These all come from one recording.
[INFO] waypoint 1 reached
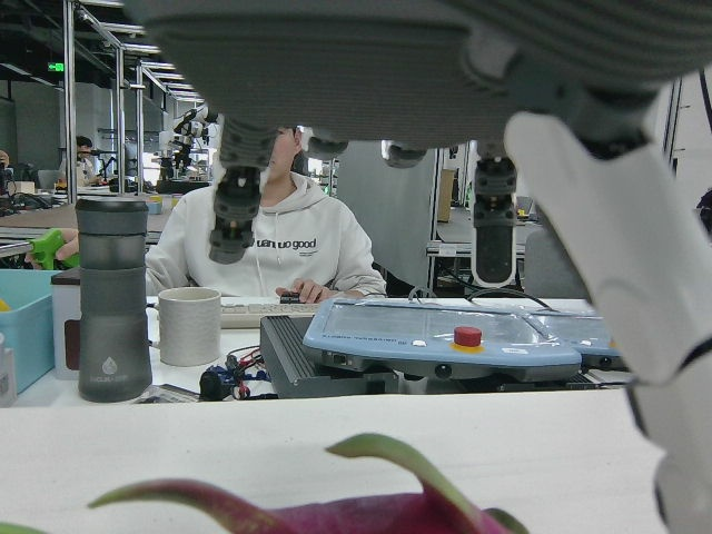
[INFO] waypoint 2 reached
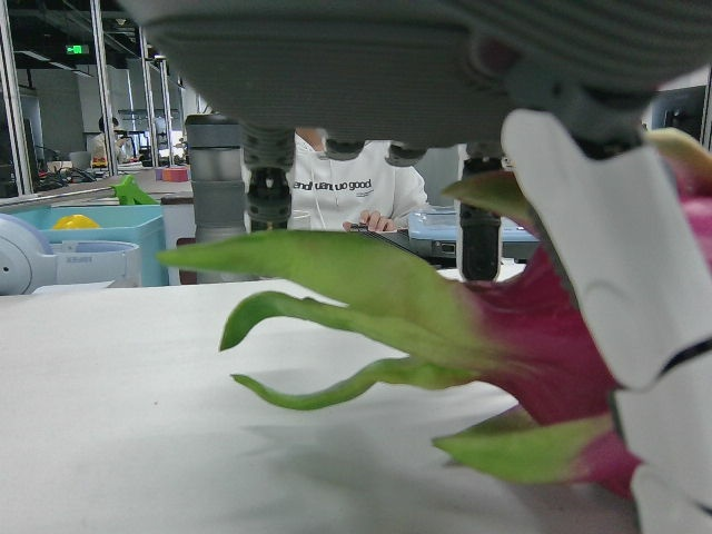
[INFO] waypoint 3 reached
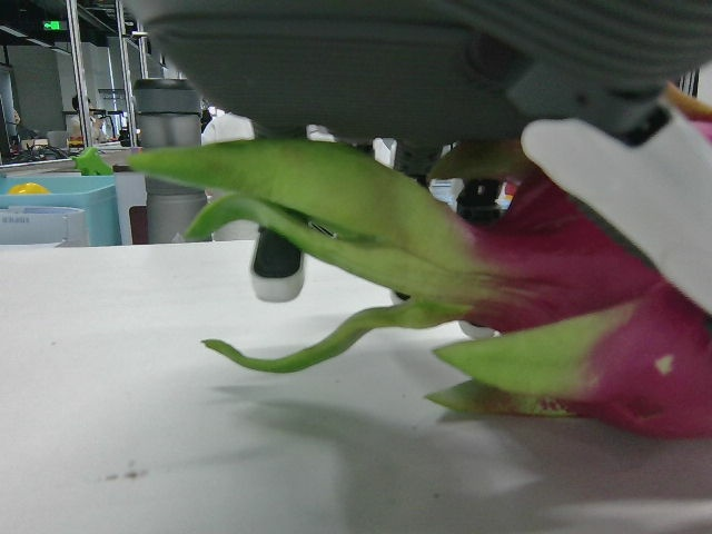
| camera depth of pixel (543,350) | 0.127 m |
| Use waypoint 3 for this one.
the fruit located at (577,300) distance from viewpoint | 0.134 m |
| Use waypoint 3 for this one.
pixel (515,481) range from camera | 0.148 m |
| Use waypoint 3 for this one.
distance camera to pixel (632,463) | 0.155 m |
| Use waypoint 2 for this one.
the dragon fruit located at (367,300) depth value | 0.144 m |
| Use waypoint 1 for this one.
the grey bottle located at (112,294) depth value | 0.566 m |
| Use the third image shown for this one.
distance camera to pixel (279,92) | 0.091 m |
